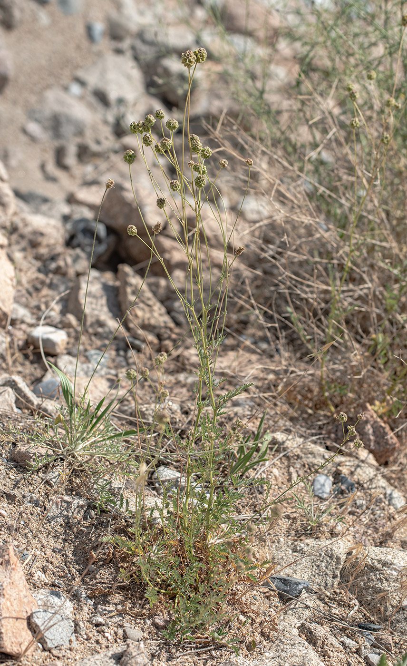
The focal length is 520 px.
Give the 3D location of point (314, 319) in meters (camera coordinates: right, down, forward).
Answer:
(0.58, -0.07, 2.69)

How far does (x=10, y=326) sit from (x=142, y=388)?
847mm

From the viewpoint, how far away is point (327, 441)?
249cm

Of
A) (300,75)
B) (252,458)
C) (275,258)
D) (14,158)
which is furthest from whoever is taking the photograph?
(14,158)

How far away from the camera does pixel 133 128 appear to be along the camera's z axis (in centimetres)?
152

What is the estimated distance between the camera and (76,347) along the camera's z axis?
9.36 ft

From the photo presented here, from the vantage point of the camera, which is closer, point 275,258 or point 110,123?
point 275,258

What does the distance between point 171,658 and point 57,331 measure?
1827 millimetres

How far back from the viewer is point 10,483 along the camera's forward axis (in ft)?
6.05

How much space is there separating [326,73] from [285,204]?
0.93 metres

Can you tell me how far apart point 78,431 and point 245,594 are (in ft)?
2.71

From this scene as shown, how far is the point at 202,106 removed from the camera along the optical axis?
4.84 m

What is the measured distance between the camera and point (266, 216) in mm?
3688

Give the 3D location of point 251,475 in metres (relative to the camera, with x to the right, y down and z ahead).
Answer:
(0.20, 0.60, 2.18)

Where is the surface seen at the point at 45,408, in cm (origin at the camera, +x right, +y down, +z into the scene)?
(-68, 33, 223)

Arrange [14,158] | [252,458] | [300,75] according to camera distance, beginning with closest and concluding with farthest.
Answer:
[252,458] → [300,75] → [14,158]

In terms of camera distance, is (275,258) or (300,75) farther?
(275,258)

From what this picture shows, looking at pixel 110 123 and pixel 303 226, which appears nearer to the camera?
pixel 303 226

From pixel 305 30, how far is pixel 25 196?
8.34 ft

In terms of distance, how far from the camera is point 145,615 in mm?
1582

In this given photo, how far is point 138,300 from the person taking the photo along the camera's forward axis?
307 centimetres

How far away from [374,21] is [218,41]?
2451 millimetres

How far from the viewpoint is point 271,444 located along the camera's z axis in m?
2.41
